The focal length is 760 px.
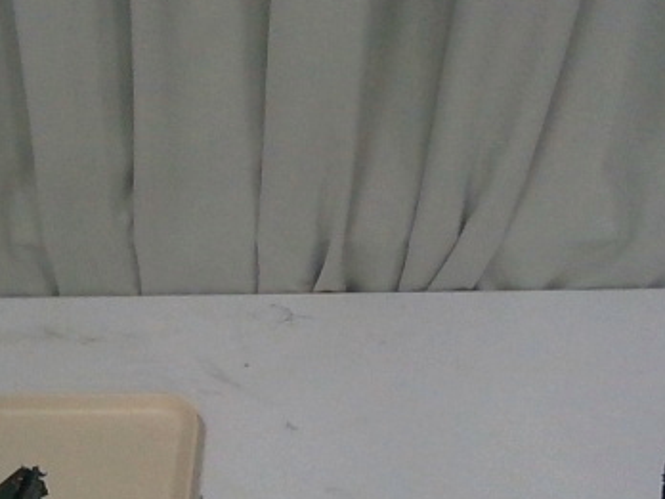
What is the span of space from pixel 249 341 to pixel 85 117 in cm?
20.7

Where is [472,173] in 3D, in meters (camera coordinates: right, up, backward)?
(0.104, 0.057, -0.592)

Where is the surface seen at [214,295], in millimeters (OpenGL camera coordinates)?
(-101, -40, -647)

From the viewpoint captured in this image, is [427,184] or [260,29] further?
[427,184]

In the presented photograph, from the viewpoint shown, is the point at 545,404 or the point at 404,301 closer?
the point at 545,404

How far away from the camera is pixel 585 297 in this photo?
26.41 inches

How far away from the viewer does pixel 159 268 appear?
2.048ft

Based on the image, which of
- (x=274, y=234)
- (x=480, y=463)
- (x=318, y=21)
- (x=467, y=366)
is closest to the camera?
(x=480, y=463)

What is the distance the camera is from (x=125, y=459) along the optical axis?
46.3cm

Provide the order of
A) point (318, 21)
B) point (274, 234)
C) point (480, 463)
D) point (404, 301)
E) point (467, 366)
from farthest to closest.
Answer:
point (404, 301) > point (274, 234) > point (467, 366) > point (318, 21) > point (480, 463)

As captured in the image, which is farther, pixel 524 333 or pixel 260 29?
pixel 524 333

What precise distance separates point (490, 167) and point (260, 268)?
0.198m

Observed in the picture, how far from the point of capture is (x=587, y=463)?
486mm

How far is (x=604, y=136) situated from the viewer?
59.3cm

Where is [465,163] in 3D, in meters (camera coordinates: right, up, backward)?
(0.097, 0.063, -0.584)

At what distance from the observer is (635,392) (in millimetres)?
553

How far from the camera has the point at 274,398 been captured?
1.734ft

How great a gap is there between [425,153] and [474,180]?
0.044m

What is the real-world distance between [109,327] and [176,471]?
18.1 cm

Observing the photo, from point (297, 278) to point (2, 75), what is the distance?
0.276m

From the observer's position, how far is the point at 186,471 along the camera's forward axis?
1.482 feet

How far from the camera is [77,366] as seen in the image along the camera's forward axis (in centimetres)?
55.0

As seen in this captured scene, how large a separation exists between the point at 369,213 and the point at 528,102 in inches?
5.55
